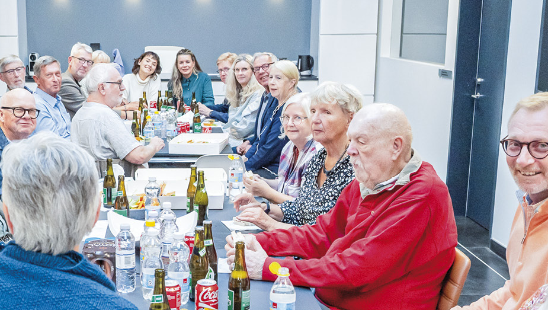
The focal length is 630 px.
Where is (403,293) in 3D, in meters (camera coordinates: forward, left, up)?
(2.40, -0.49, -0.52)

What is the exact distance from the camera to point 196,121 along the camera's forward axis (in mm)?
6442

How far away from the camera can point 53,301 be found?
3.85ft

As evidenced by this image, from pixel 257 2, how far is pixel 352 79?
1.81 meters

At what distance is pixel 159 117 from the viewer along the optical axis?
569cm

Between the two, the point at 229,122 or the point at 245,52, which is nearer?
the point at 229,122

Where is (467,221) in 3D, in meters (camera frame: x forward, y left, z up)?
(5.90, -1.76, -0.61)

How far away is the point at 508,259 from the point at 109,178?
202cm

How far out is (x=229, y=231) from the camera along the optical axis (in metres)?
2.86

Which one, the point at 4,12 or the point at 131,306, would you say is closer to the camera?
the point at 131,306

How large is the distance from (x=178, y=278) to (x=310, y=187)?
4.71 feet

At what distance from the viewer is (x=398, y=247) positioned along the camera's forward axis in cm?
232

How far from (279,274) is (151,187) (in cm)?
145

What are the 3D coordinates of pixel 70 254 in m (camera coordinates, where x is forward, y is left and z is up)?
(1.29, 0.42, -0.21)

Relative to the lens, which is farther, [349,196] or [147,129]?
[147,129]

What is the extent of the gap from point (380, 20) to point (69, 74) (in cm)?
442

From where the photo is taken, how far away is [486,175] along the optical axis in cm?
565

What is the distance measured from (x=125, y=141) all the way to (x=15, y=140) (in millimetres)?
845

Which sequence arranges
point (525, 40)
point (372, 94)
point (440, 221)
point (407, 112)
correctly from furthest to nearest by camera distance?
point (372, 94)
point (407, 112)
point (525, 40)
point (440, 221)

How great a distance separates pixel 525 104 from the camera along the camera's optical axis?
234 centimetres

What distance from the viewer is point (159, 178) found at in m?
3.55

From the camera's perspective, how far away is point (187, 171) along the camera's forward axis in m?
3.84

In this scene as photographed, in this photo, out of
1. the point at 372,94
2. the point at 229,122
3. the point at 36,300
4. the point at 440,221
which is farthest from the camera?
the point at 372,94
